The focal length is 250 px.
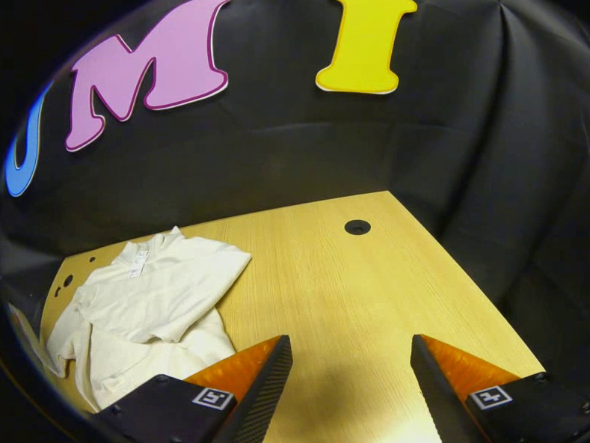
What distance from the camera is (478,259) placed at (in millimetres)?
533

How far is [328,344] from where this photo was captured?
0.876 feet

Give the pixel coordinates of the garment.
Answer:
(147,298)

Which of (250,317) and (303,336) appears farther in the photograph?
(250,317)

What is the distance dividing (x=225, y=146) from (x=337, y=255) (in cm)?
31.6

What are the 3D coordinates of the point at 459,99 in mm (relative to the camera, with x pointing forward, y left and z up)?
(401, -362, 345)

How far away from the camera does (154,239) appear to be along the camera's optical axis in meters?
0.533

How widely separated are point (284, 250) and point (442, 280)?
0.947 feet

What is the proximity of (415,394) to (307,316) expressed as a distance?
188mm

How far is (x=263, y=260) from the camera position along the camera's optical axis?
1.413 feet

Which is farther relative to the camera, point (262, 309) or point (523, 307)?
point (523, 307)

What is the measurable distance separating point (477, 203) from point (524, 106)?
1.078 feet

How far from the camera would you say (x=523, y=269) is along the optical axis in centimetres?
42.3

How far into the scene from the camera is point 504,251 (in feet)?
1.510

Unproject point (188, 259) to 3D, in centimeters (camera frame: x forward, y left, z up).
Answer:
(43.8, 21.4, -7.8)

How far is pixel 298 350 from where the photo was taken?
26.7cm

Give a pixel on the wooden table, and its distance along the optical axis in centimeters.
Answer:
(349, 291), 34.0 centimeters

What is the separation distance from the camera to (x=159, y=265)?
0.446 meters
